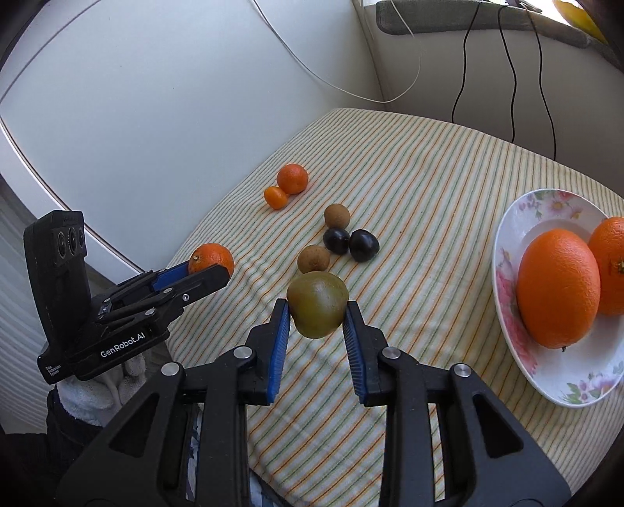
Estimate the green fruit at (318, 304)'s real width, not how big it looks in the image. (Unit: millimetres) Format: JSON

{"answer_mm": 29}

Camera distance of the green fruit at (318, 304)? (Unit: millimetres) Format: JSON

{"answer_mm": 104}

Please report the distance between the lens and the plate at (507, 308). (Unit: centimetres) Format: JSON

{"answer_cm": 10.7}

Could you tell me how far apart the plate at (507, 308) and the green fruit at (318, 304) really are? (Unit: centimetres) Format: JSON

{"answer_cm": 11.6}

